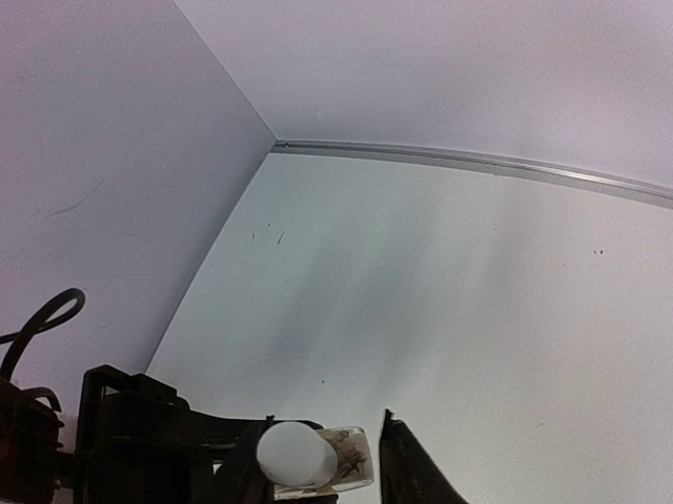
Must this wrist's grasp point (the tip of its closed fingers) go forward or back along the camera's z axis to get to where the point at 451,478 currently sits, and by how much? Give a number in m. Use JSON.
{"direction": "forward", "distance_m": 0.242}

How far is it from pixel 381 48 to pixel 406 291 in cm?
34.1

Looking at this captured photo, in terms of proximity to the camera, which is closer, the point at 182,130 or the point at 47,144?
the point at 47,144

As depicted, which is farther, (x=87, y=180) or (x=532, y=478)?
(x=87, y=180)

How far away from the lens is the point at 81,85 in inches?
16.61

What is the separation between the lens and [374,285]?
19.70 inches

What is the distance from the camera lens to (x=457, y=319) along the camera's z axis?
427mm

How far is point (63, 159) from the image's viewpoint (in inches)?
16.97

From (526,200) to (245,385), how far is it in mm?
490

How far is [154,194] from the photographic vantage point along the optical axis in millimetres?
579

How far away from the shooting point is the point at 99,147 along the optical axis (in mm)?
476

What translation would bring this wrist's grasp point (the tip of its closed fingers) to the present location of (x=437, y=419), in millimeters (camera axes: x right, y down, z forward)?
(124, 142, 283)

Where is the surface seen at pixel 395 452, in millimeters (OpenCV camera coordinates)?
(16, 46, 75)

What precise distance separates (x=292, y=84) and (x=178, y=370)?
54.3cm

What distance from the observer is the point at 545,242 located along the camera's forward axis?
424mm

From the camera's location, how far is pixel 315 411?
0.443 m

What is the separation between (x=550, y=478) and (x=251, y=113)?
31.44 inches

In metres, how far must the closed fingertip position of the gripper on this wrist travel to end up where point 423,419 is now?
0.341

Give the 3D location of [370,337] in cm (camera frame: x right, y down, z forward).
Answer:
(5.5, 11.1, 46.4)

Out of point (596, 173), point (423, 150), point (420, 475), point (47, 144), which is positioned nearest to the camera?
point (420, 475)

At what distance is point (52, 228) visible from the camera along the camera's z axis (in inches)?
17.23

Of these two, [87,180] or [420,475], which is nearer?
[420,475]

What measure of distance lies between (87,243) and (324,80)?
0.471 meters

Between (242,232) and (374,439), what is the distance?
0.438 m

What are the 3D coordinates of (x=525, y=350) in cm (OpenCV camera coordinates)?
(23.0, 11.4, 37.2)

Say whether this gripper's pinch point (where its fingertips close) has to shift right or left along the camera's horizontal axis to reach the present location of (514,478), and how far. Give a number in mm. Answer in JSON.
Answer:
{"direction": "right", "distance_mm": 200}

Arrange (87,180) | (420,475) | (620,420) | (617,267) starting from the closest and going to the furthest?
(420,475)
(620,420)
(617,267)
(87,180)
